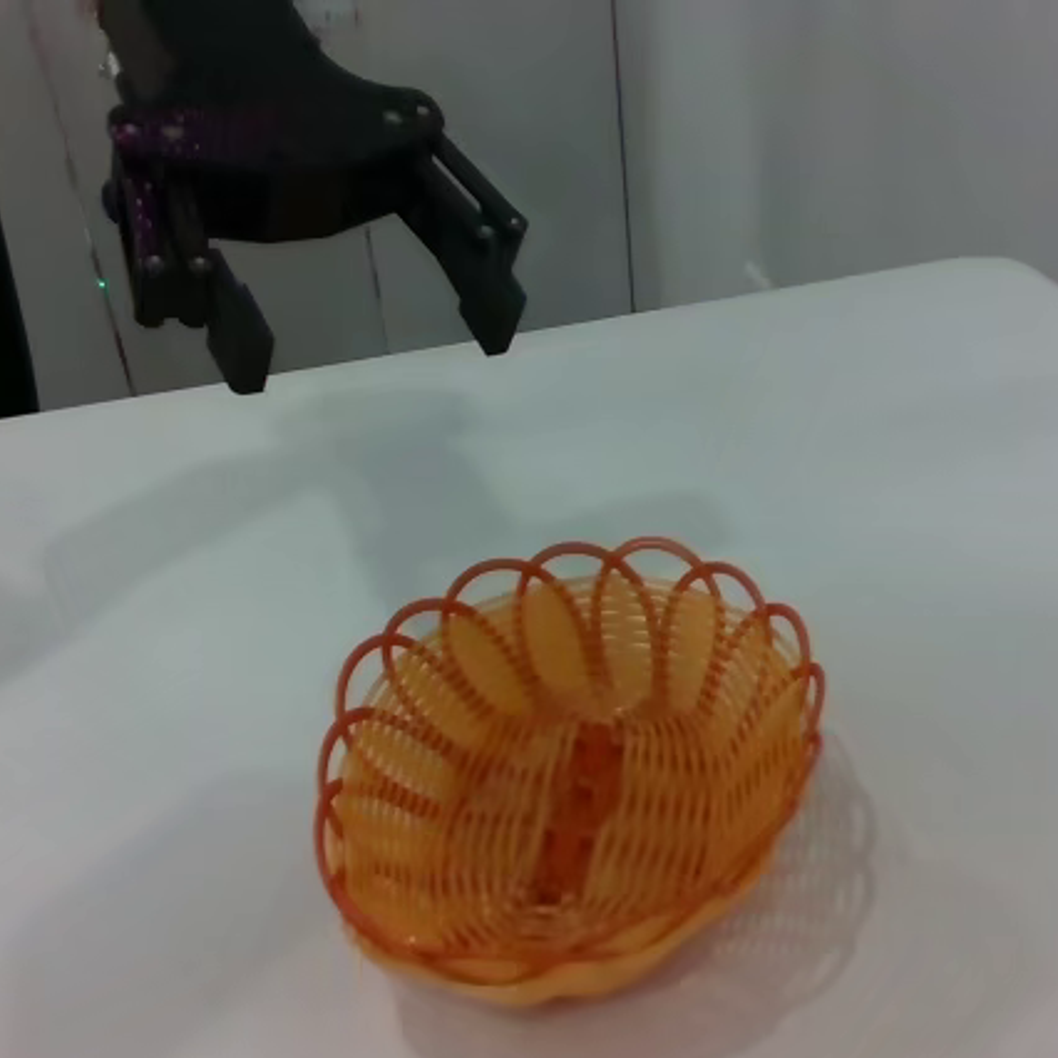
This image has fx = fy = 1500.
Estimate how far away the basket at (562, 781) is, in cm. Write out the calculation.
Actual span ~ 16.1 cm
Edge pixels: (319, 772), (810, 772)
Span in pixels = 810 - 319 = 491 px
Depth = focal length * actual span / span in pixels = 1500 * 16.1 / 491 = 49.2 cm
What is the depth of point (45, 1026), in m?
0.418
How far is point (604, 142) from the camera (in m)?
2.065
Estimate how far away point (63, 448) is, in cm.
73.3
